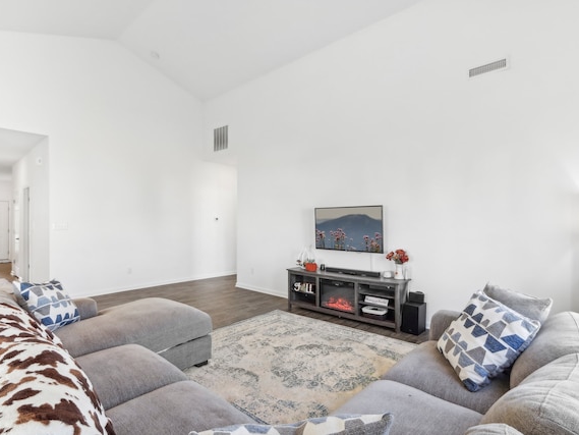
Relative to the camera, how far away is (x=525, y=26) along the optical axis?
3.23 m

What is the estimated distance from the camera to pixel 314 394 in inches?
92.0

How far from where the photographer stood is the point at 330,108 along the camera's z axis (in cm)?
473

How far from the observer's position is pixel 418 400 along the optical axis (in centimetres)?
145

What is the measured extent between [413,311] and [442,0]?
11.3 ft

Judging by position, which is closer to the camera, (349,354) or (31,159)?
(349,354)

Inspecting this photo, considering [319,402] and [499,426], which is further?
[319,402]

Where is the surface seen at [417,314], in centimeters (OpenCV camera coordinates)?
(138, 104, 356)

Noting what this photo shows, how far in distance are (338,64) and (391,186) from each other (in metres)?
1.93

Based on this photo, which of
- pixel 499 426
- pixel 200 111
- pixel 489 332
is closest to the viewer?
pixel 499 426

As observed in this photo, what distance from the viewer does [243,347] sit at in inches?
125

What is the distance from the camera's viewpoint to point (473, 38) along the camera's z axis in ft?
11.5

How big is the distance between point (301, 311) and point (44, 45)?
555cm

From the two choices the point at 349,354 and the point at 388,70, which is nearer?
the point at 349,354

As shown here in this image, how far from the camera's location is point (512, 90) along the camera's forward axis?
3.31 meters

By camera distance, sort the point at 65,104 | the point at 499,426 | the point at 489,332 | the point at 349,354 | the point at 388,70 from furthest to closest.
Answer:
the point at 65,104 → the point at 388,70 → the point at 349,354 → the point at 489,332 → the point at 499,426

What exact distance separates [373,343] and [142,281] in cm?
447

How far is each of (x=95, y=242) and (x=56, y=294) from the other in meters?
3.50

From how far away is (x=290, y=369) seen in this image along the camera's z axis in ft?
8.93

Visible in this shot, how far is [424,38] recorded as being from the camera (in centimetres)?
382

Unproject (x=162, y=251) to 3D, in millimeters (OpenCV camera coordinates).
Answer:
(-2484, 653, 6278)

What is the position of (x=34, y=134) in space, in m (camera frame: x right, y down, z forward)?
(-3.92, -1.26, 4.88)

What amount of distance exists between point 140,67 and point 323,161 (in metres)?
3.95
